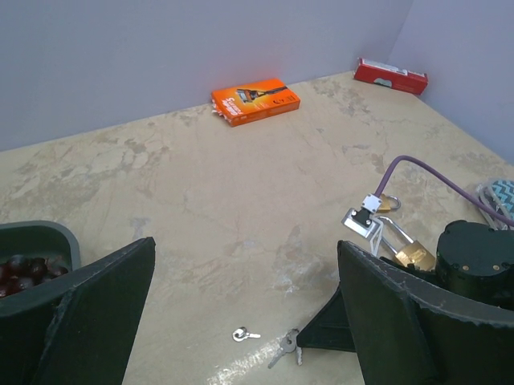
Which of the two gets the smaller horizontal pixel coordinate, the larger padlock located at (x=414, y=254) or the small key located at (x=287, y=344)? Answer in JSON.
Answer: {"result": "the small key"}
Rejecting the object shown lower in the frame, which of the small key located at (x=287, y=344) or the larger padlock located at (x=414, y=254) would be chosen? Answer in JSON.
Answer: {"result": "the larger padlock"}
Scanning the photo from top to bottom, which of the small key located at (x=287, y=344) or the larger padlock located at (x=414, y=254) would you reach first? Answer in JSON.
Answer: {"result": "the larger padlock"}
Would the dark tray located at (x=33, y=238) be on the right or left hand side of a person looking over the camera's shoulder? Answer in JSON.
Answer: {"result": "left"}
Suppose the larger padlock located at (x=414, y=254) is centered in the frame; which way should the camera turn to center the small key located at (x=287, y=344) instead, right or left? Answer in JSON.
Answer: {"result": "left"}
